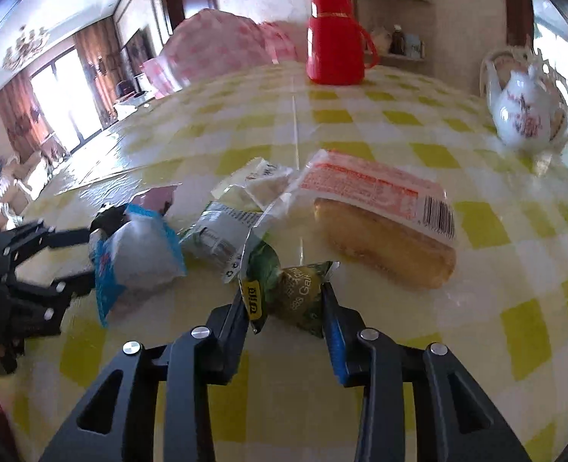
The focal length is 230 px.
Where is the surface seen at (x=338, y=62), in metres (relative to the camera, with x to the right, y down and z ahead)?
(0.116, -0.364, 0.399)

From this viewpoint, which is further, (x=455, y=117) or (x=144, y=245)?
(x=455, y=117)

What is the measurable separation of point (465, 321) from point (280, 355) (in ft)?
0.393

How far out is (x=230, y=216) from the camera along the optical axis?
0.499 feet

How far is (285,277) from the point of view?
0.374ft

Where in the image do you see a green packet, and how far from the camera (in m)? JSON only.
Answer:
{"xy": [284, 283], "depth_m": 0.113}

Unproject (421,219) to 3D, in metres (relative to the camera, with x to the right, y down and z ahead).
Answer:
(0.074, -0.006, 0.110)

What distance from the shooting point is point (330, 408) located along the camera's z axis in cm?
9.3

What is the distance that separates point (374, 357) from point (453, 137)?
0.347 meters

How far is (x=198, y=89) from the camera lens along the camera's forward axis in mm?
573

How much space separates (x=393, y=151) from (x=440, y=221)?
0.161 meters

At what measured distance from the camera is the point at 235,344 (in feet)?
0.259

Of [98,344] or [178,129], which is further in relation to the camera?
[178,129]

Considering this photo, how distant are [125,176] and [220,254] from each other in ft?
0.824

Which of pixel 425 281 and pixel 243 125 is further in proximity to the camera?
pixel 243 125

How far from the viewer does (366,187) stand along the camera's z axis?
12.6 cm

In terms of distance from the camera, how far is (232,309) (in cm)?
9.3

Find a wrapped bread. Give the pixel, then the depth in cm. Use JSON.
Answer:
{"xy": [383, 215], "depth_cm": 11.5}

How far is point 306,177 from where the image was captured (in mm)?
139
